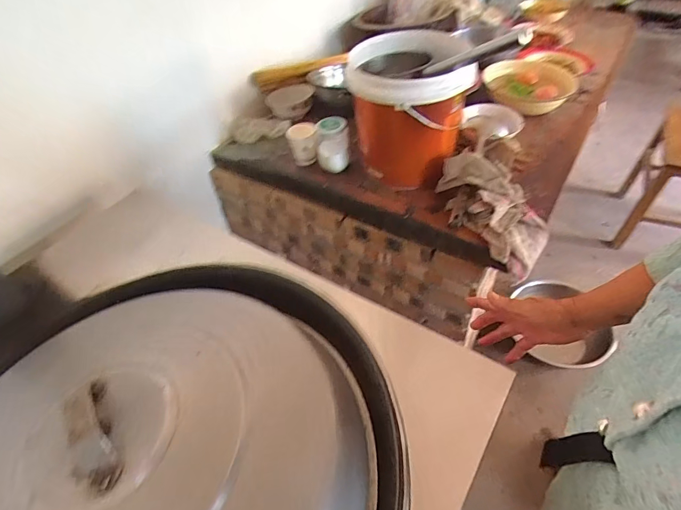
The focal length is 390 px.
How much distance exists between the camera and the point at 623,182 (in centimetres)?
165.7

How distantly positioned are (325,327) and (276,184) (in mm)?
527

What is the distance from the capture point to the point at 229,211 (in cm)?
122.1

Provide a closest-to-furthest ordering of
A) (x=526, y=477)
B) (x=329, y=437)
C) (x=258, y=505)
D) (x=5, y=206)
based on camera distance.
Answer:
(x=258, y=505) < (x=329, y=437) < (x=5, y=206) < (x=526, y=477)

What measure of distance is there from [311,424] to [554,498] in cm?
32.9

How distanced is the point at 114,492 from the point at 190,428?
8.1 centimetres

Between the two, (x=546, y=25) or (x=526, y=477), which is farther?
(x=546, y=25)

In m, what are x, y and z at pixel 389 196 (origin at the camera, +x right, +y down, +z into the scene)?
(0.114, -0.135, 0.900)

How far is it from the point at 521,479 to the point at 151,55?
52.69 inches

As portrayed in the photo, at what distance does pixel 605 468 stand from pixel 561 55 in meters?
1.339

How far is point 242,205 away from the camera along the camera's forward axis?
1.161 m

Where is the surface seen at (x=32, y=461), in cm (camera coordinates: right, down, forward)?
(-30.7, 20.5, 38.6)

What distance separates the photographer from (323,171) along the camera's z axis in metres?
0.968

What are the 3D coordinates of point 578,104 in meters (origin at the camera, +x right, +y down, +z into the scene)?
(0.693, -0.439, 1.128)

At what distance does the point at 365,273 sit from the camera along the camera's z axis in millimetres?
1053

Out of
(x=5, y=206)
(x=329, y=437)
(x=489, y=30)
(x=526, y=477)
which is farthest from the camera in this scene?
(x=489, y=30)

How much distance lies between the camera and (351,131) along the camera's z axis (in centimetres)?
105.0

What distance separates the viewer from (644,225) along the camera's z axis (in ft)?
4.706

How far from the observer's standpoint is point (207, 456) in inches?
15.66

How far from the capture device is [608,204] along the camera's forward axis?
1.605 meters

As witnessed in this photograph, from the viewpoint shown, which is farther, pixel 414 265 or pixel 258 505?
pixel 414 265

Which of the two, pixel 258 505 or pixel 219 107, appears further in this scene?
pixel 219 107

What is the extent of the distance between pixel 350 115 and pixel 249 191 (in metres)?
0.356
